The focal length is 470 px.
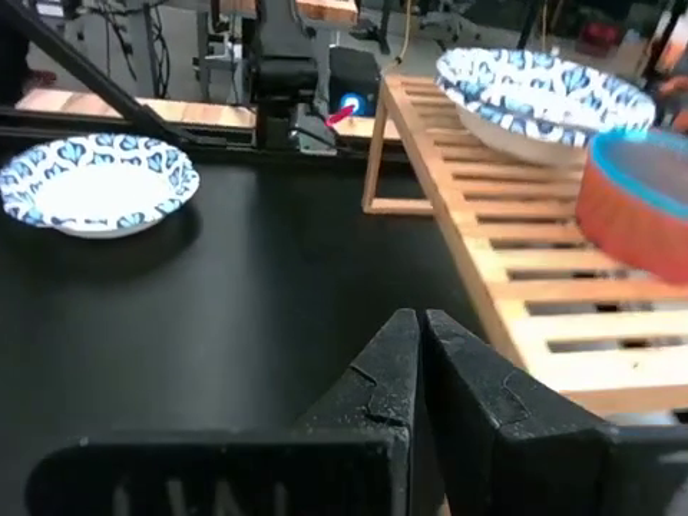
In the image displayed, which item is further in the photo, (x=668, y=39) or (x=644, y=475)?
(x=668, y=39)

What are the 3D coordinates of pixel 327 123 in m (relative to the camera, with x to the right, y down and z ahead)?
(-0.022, -0.195, 0.688)

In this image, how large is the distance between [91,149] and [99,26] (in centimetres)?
141.6

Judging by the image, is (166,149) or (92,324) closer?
(92,324)

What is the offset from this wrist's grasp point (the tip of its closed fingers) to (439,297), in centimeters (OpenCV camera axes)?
(8.0, 2.2, 37.4)

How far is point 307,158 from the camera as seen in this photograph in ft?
2.159

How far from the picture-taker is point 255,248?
512mm

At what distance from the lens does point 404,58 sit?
11.472ft

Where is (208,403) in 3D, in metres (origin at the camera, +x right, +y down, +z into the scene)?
(-0.101, 0.109, 0.361)

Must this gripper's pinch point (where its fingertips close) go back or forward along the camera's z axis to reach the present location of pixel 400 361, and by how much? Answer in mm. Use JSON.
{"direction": "back", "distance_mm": 30}

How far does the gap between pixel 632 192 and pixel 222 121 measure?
0.604 m

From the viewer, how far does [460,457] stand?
0.073 metres

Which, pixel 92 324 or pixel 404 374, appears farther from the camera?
pixel 92 324

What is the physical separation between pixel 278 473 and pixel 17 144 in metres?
0.716

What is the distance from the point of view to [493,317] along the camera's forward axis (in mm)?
231

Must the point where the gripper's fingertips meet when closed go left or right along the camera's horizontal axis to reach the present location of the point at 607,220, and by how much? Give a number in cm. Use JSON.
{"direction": "right", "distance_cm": 13.9}

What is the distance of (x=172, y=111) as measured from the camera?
73.1 centimetres

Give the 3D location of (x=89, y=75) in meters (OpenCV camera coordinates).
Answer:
(-0.298, -0.215, 0.574)

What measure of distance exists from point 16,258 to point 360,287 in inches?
12.78

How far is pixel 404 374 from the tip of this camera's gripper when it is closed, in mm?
36

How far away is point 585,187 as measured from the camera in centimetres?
28.8

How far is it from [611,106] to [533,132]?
14.1cm

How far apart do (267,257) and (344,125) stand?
0.321m

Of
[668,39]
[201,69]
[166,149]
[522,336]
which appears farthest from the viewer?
[668,39]

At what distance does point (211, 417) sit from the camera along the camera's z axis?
1.156 ft

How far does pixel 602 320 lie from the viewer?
8.97 inches

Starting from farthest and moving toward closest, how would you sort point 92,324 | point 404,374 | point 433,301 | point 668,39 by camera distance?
point 668,39, point 433,301, point 92,324, point 404,374
